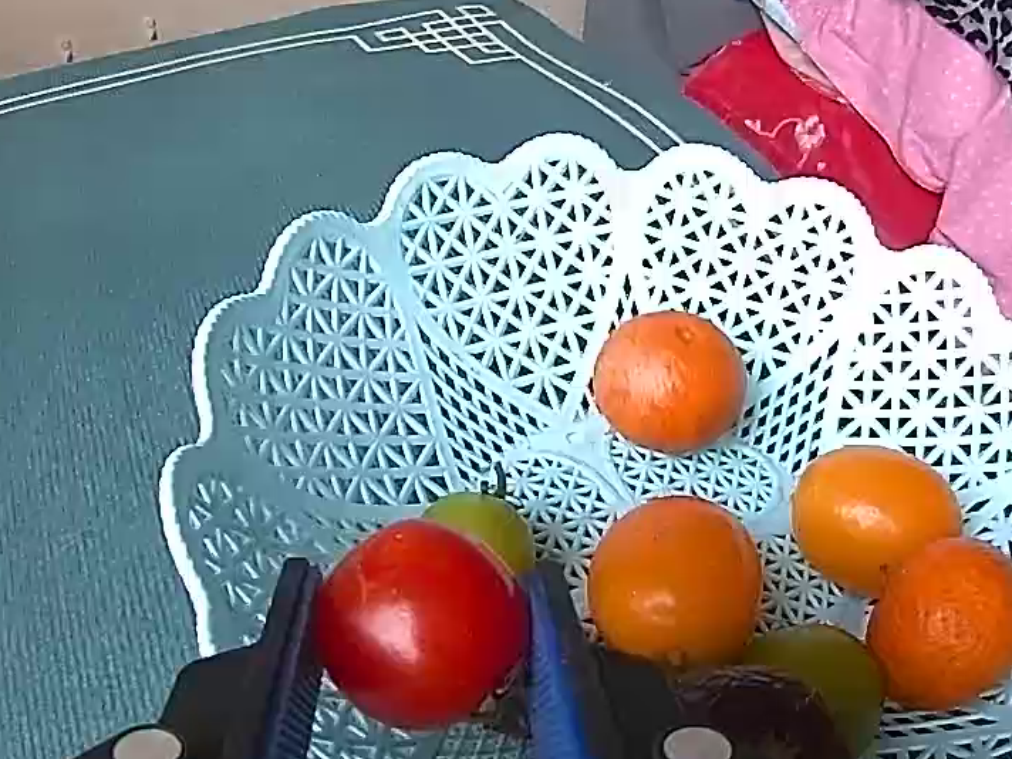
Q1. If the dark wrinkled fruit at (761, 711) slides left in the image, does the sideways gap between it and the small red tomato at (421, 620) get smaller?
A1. yes

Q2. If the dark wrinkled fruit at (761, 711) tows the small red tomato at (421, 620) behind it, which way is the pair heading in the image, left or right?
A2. right

